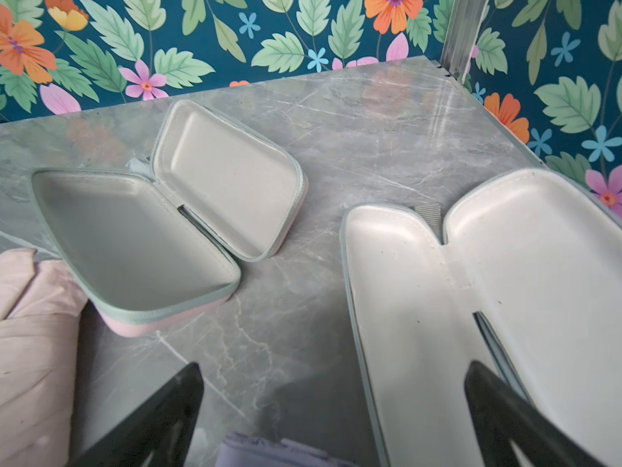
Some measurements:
Could you figure out which of the pink case at pixel (135, 235) and the big case at pixel (546, 303) is farther away?
Answer:
the pink case
How far is the point at (282, 290) from me, looking through this camera? (Unit: centimetres)
Answer:
roughly 18.9 cm
Looking at this photo, is the point at (217, 119) or the point at (57, 46) farther from where the picture was taken?
Answer:
the point at (57, 46)
Pick the nearer of the point at (143, 49) and the point at (191, 222).
Answer:
the point at (191, 222)
How far are the pink case at pixel (135, 235) and the big case at pixel (546, 303) from each other? (Unit: centimetres)
Answer:
roughly 27.1 cm
How far away does the point at (605, 290) sit from the point where this was shot? (Unit: centimetres)
Answer:
roughly 12.8 cm
What is the distance between the camera and the point at (392, 435)? (Unit: centimetres)
Answer:
roughly 13.5 cm
What is the distance between the point at (143, 49) and the point at (282, 290), measured point to point? (Unit: centimetres)
Answer:
roughly 36.7 cm
